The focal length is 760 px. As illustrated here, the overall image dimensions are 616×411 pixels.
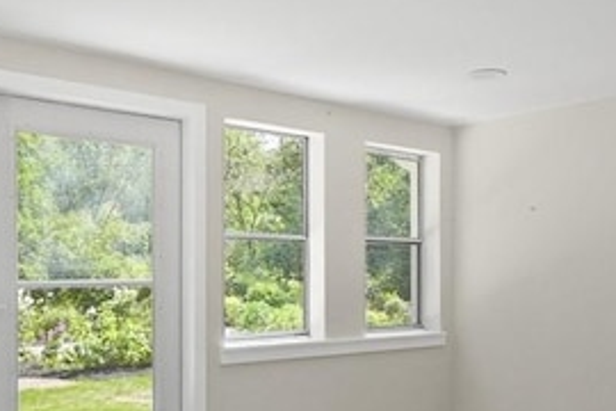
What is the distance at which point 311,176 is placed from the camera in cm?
437

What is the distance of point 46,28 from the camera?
314 cm

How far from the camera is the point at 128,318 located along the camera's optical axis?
357 cm

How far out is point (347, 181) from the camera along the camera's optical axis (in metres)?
4.43

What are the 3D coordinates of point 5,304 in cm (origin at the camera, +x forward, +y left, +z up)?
(321, 127, -42)

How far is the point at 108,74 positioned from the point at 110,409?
1.52 meters

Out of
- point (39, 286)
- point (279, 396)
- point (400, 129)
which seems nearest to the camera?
point (39, 286)

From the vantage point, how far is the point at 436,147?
4.92 meters

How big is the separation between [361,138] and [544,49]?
4.48ft

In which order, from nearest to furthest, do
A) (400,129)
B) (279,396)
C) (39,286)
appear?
(39,286)
(279,396)
(400,129)

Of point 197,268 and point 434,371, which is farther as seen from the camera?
point 434,371

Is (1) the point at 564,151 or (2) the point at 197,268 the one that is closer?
(2) the point at 197,268

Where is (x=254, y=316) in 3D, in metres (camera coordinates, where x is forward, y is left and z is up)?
(4.09, 0.29, -0.61)

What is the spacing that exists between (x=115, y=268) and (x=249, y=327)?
859mm

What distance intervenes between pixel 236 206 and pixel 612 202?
6.73 feet

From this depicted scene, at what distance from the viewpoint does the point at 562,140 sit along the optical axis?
4423 millimetres

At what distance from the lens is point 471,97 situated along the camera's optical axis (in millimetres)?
4236

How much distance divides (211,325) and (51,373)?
0.78 meters

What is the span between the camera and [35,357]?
329 cm

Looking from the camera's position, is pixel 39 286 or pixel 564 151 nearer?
pixel 39 286

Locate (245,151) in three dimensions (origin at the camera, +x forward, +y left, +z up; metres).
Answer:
(4.13, 0.33, 0.27)

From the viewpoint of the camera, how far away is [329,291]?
4.28m

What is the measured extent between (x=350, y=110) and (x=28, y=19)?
1944 millimetres
